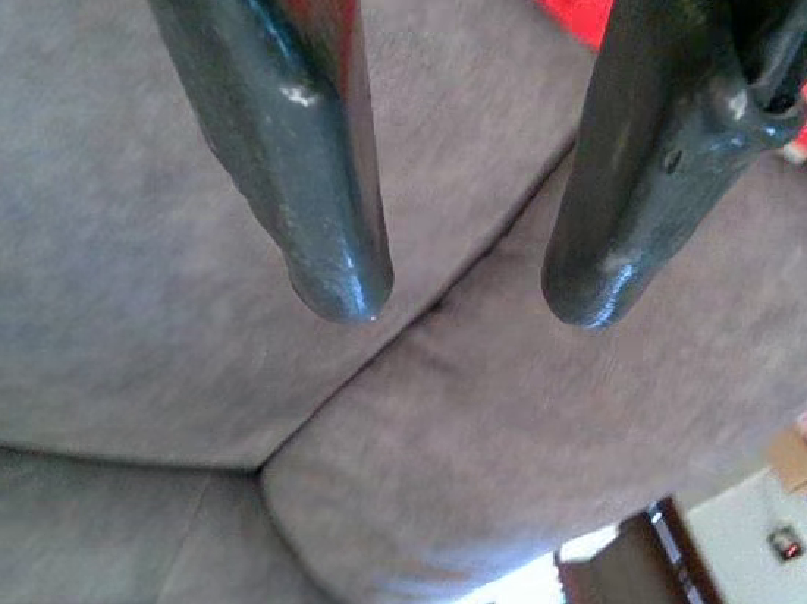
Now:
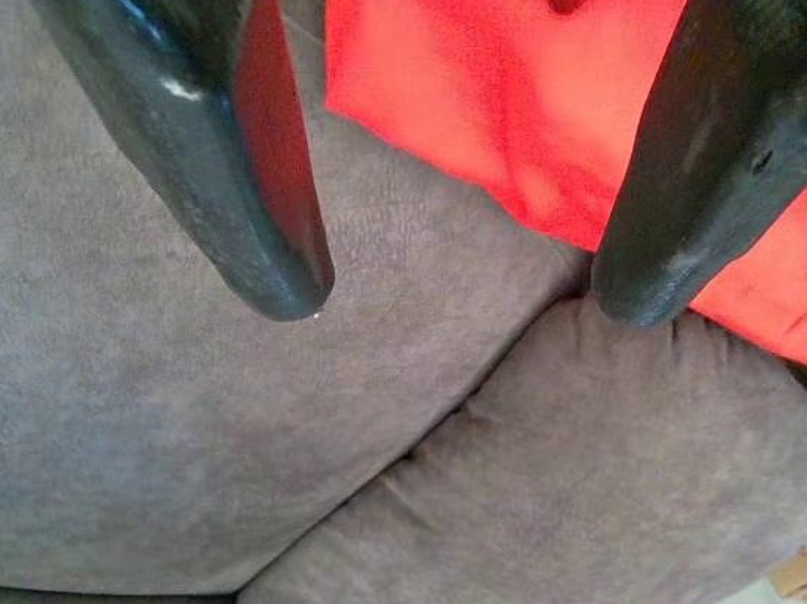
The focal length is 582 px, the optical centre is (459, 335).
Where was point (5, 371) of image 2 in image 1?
[20, 172]
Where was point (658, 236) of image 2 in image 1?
on the gripper
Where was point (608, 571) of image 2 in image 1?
[644, 405]
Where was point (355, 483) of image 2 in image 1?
[381, 338]
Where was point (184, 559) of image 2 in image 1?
[208, 421]
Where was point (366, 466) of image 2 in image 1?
[392, 317]
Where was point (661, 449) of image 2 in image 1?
[705, 266]
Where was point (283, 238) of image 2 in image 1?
on the gripper
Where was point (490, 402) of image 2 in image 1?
[524, 236]
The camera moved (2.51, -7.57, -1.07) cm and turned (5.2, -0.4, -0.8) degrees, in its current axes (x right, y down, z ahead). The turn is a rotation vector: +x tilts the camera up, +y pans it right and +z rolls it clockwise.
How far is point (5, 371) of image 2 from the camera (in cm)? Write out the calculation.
Match in image 1: (20, 172)
Lens distortion: small
Corrected for the turn = (20, 172) rotated by (-5.2, 0.4, 0.8) degrees = (37, 223)
Disparity in y = 223 - 371 = -148 px
Pixels from centre = 223 - 335 = -112 px
Depth = (focal length * move down - pixels from centre * move ahead) / disparity = (582 * (-7.57) - (-112) * (-1.07)) / (-148) = (-4405.74 - 119.84) / (-148) = -4525.58 / (-148) = 30.6 cm
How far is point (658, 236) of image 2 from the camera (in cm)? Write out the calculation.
Match in image 1: it moves with the camera, so can't triangulate
Depth ≈ 8.1 cm
